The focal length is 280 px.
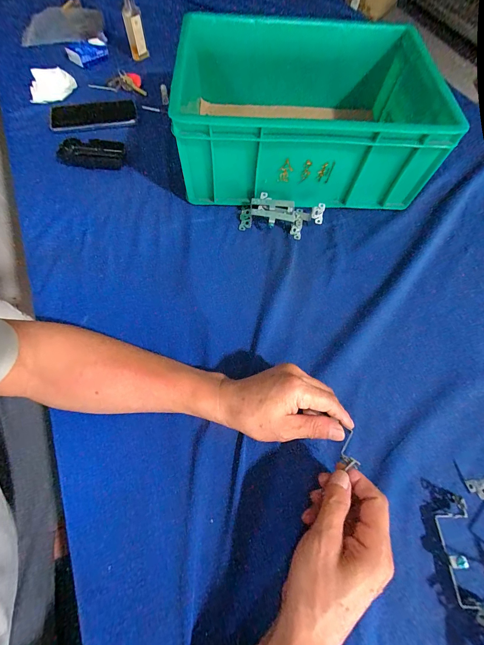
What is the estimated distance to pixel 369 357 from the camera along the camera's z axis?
378 millimetres

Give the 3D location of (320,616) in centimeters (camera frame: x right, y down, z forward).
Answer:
(5.8, 21.9, 21.8)

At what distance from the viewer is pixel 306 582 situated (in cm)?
23.0

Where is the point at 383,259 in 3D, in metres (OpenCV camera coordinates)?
(0.224, -0.101, 0.441)

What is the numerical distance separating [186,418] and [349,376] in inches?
8.42

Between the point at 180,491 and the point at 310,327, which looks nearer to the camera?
the point at 180,491

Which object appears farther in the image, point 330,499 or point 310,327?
point 310,327

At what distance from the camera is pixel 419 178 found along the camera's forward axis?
0.435 meters

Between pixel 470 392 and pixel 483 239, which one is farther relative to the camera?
pixel 483 239

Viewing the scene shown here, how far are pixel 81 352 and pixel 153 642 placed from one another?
28.3 centimetres

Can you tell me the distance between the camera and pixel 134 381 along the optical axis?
0.994 ft

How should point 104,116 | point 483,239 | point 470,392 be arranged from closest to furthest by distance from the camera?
point 470,392 → point 483,239 → point 104,116

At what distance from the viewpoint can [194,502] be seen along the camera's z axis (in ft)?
1.075

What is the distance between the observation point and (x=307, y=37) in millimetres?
464

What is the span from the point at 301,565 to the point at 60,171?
0.648 metres

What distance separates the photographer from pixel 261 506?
0.313 m

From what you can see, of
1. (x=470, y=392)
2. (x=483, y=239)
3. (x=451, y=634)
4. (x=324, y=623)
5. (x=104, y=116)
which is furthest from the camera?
(x=104, y=116)

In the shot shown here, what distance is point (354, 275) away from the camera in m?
0.431

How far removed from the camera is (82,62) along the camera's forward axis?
610 mm

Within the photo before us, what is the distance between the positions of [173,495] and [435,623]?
287mm

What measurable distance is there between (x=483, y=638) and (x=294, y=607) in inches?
7.93

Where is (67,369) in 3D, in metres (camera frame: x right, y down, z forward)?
(-0.180, 0.048, 0.297)

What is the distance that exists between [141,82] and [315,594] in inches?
34.80
